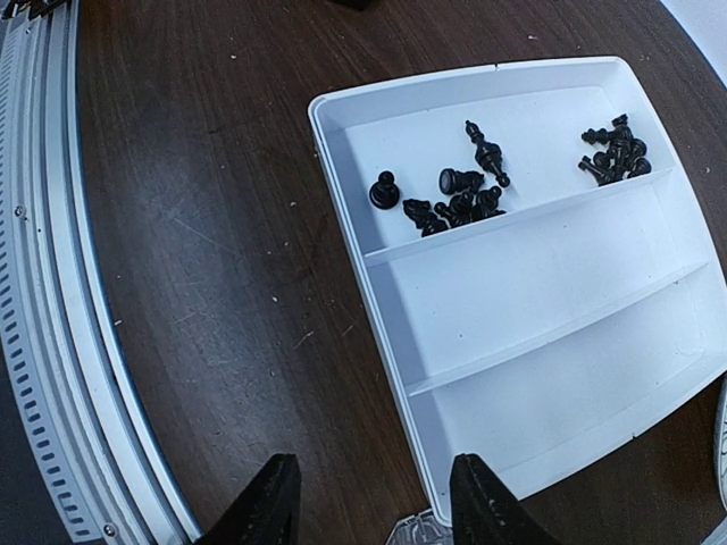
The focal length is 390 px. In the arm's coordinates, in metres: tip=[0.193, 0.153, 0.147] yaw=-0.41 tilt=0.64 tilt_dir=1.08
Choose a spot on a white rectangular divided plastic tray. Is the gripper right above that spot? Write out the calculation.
White rectangular divided plastic tray: pixel (543, 329)
Where the gripper would land: (363, 408)
Error right in the picture ≈ 0.121 m
Error up in the picture ≈ 0.044 m
Picture right, in the arm's axes = (cos(yaw), sin(yaw)) = (cos(-0.41), sin(-0.41)) = (0.917, -0.399)
Picture up, in the arm's axes = (-sin(yaw), cos(yaw)) = (0.399, 0.917)
Move = error right · picture right + error up · picture up = 0.121 · (0.917, -0.399) + 0.044 · (0.399, 0.917) = (0.129, -0.008) m
Goal = tip + move = (0.193, 0.153) + (0.129, -0.008) = (0.322, 0.145) m
Length of the move = √(0.129² + (-0.008)²) = 0.129 m
Lined up (within 0.02 m)? 0.129 ≥ 0.02, so no
